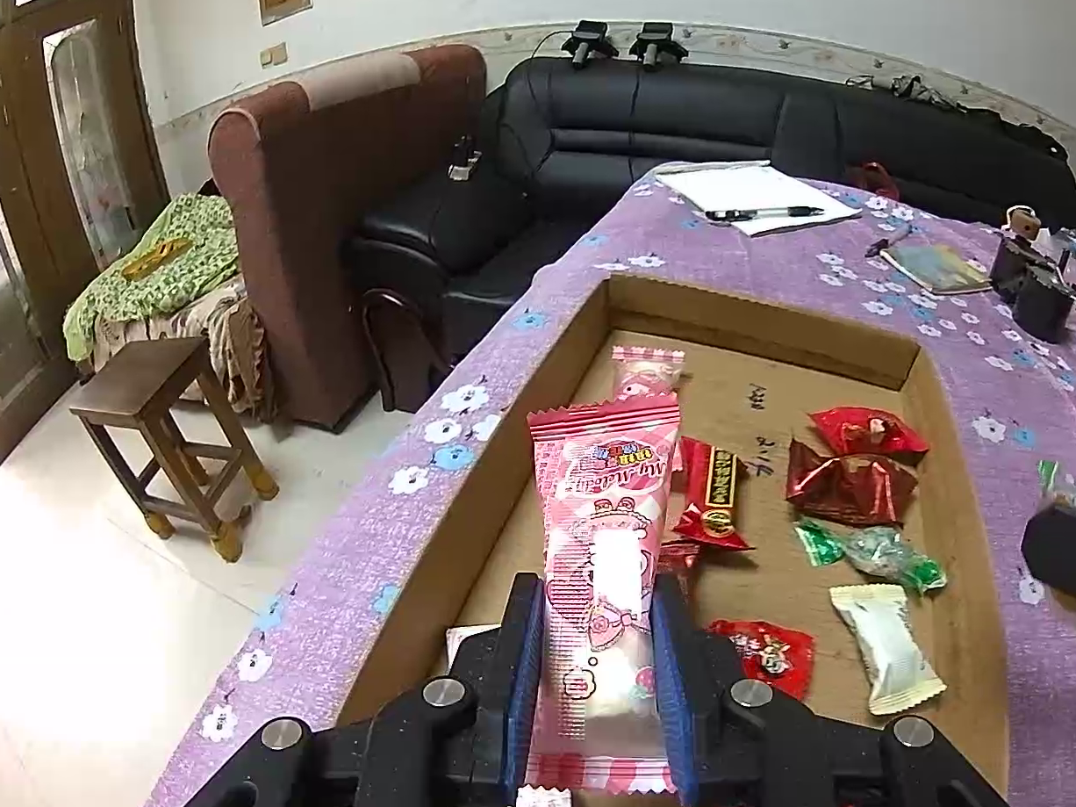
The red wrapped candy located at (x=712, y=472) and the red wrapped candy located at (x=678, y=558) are 45 mm apart.
